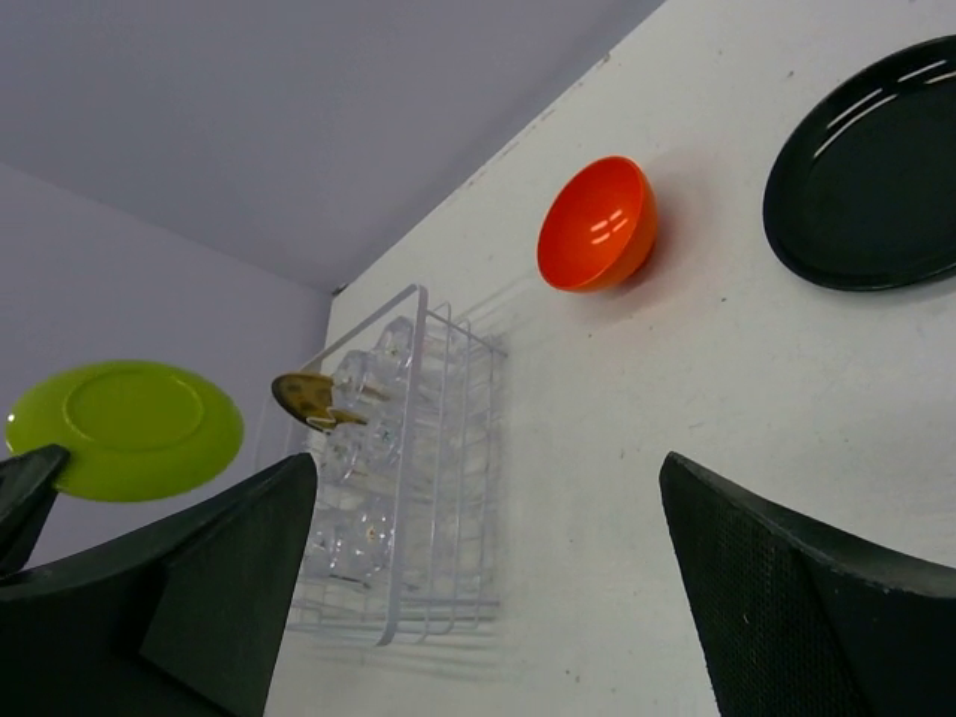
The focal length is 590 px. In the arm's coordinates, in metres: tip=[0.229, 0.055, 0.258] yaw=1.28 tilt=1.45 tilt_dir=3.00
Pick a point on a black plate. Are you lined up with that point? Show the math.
Black plate: at (861, 185)
Going straight down, the gripper lands at: (894, 554)
Offset right in the picture: about 0.047 m (as if seen from straight overhead; perspective puts the point's pixel left of the landing spot)
Offset up in the picture: about 0.205 m
Picture right, in the arm's axes = (cos(yaw), sin(yaw)) = (cos(1.28), sin(1.28)) = (0.287, 0.958)
Picture up, in the arm's axes = (-sin(yaw), cos(yaw)) = (-0.958, 0.287)
Move = offset right * picture right + offset up * picture up = 0.047 * (0.287, 0.958) + 0.205 * (-0.958, 0.287) = (-0.183, 0.104) m
Goal = tip + move = (0.229, 0.055) + (-0.183, 0.104) = (0.046, 0.159) m
Distance to move = sqrt((-0.183)^2 + 0.104^2) = 0.210 m
Lined up (within 0.02 m)? 0.210 >= 0.02, so no
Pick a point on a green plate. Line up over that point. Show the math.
Green plate: at (147, 429)
Going straight down, the gripper lands at: (894, 554)
Offset right in the picture: about -0.328 m
Offset up in the picture: about 0.100 m
Picture right, in the arm's axes = (cos(yaw), sin(yaw)) = (cos(1.28), sin(1.28)) = (0.287, 0.958)
Picture up, in the arm's axes = (-sin(yaw), cos(yaw)) = (-0.958, 0.287)
Move = offset right * picture right + offset up * picture up = -0.328 * (0.287, 0.958) + 0.100 * (-0.958, 0.287) = (-0.190, -0.286) m
Goal = tip + move = (0.229, 0.055) + (-0.190, -0.286) = (0.039, -0.231) m
Distance to move = sqrt((-0.190)^2 + (-0.286)^2) = 0.343 m
Already lined up (within 0.02 m)? 0.343 >= 0.02, so no
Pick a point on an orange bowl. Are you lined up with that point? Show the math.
Orange bowl: at (599, 230)
Going straight down, the gripper lands at: (894, 554)
Offset right in the picture: about -0.131 m
Offset up in the picture: about 0.282 m
Picture right, in the arm's axes = (cos(yaw), sin(yaw)) = (cos(1.28), sin(1.28)) = (0.287, 0.958)
Picture up, in the arm's axes = (-sin(yaw), cos(yaw)) = (-0.958, 0.287)
Move = offset right * picture right + offset up * picture up = -0.131 * (0.287, 0.958) + 0.282 * (-0.958, 0.287) = (-0.308, -0.045) m
Goal = tip + move = (0.229, 0.055) + (-0.308, -0.045) = (-0.079, 0.010) m
Distance to move = sqrt((-0.308)^2 + (-0.045)^2) = 0.311 m
Lined up (within 0.02 m)? 0.311 >= 0.02, so no
